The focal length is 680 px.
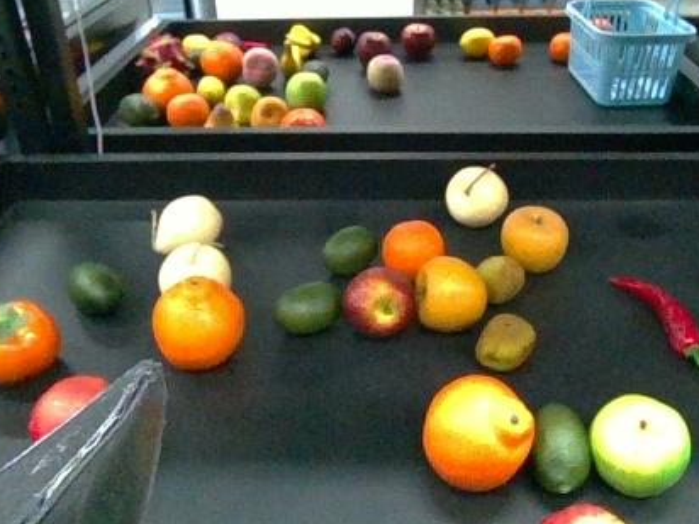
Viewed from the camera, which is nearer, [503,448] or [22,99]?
[503,448]

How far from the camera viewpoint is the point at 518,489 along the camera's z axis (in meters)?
0.588

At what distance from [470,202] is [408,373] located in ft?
1.046

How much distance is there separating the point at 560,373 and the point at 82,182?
75.6cm

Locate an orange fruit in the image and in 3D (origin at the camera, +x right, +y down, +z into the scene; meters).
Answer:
(479, 431), at (0.107, 0.139, 0.555)

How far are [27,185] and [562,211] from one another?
2.669 feet

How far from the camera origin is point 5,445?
662 millimetres

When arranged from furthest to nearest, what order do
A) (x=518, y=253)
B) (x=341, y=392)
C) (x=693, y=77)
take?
(x=693, y=77), (x=518, y=253), (x=341, y=392)

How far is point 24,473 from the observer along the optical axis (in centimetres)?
7.8

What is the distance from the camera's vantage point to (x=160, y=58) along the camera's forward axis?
58.73 inches

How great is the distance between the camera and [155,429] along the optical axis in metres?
0.099

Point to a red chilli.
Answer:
(676, 323)

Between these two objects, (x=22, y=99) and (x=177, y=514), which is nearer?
(x=177, y=514)

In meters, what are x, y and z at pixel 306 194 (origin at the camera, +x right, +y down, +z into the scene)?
(-0.066, -0.105, 1.044)

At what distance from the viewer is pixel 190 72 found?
60.08 inches

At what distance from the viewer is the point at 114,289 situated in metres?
0.809

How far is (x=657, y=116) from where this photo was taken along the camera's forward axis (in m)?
1.325

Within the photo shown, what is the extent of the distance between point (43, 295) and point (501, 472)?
60.5 cm

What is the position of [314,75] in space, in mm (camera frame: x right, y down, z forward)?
(-71, -384, 1379)
